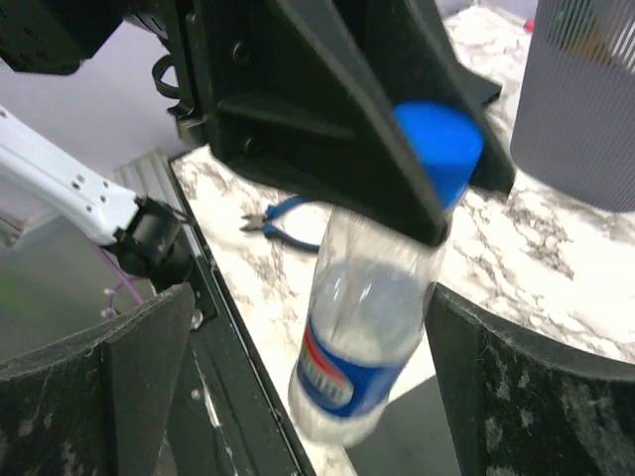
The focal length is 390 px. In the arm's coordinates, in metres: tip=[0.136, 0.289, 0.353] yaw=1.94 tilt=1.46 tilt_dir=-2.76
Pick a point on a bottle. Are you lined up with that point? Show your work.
Bottle: pixel (375, 275)
Going straight down, the gripper lands at: (374, 426)
Error right in the picture ~ 0.028 m
Error up in the picture ~ -0.009 m (measured in the arm's xy plane; from this camera angle, the point appears above the landing spot)
Picture right, in the arm's axes = (cos(yaw), sin(yaw)) = (cos(1.94), sin(1.94)) = (-0.361, 0.933)
Picture up, in the arm's axes = (-sin(yaw), cos(yaw)) = (-0.933, -0.361)
Move = error right * picture right + error up * picture up = 0.028 * (-0.361, 0.933) + (-0.009) * (-0.933, -0.361) = (-0.002, 0.029) m
Goal = tip + move = (0.136, 0.289) + (-0.002, 0.029) = (0.134, 0.318) m
Length of the move = sqrt((-0.002)**2 + 0.029**2) = 0.029 m
Lined up (within 0.02 m)? 0.029 >= 0.02, so no
